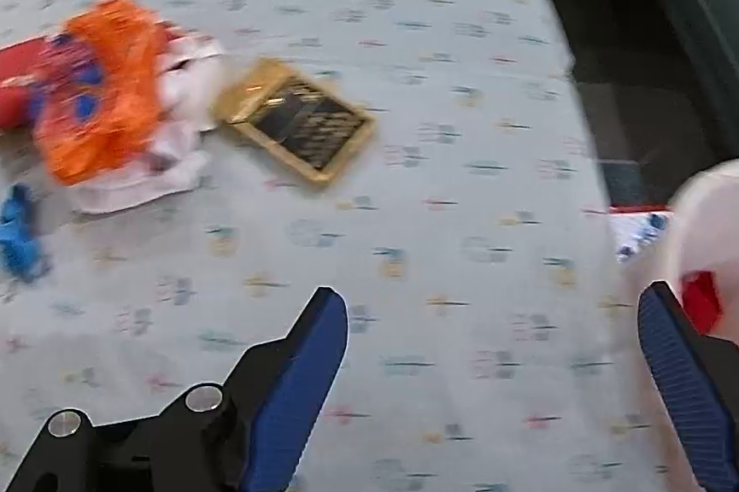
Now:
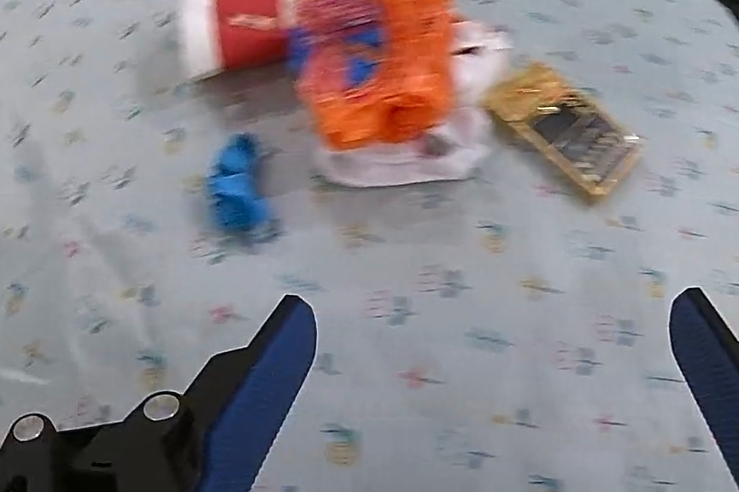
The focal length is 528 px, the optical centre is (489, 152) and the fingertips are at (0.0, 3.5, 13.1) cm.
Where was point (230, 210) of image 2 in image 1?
[8, 254]
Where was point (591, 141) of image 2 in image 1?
[317, 126]
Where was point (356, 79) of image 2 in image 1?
[82, 116]
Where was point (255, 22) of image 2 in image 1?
[20, 81]
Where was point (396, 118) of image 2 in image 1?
[113, 145]
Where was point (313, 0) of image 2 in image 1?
[43, 53]
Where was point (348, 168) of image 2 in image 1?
[93, 198]
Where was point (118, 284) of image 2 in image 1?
out of view
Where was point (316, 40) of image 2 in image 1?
[50, 89]
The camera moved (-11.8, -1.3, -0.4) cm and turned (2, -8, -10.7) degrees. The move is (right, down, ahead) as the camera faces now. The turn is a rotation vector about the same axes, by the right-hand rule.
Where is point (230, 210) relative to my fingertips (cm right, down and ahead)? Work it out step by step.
In image 1: (8, 254)
Lens distortion: too large to triangulate
Depth by eye: about 23.5 cm
Right of the camera: about -12.6 cm
Down from the camera: about 2.8 cm
From the fingertips = (right, down, depth) - fingertips = (-12.6, 2.8, 23.5) - (0.0, 3.5, 13.1) = (-12.6, -0.7, 10.4) cm
If I closed now, would that point be between the fingertips? no
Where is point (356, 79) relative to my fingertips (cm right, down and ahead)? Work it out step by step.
In image 1: (82, 116)
Lens distortion: too large to triangulate
Depth by eye: about 26.5 cm
Right of the camera: about -6.8 cm
Down from the camera: about -3.8 cm
From the fingertips = (right, down, depth) - fingertips = (-6.8, -3.8, 26.5) - (0.0, 3.5, 13.1) = (-6.8, -7.3, 13.4) cm
If I closed now, would that point be between the fingertips? no
